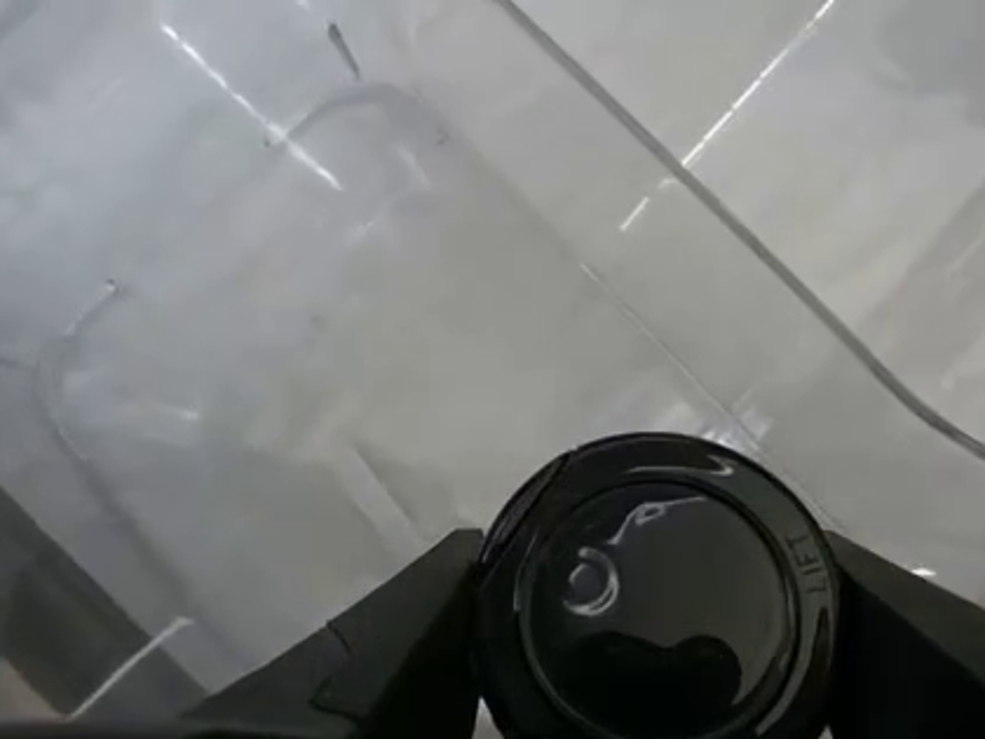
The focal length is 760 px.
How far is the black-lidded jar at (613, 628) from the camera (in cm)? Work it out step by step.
Real size ≈ 4.0 cm
Edges: (477, 628), (833, 628)
Size in pixels = 833 − 477 = 356 px
Depth = focal length × real size / size in pixels = 760 × 4.0 / 356 = 8.5 cm
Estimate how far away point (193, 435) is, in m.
0.225
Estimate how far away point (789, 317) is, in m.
0.215
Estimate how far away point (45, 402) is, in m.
0.230
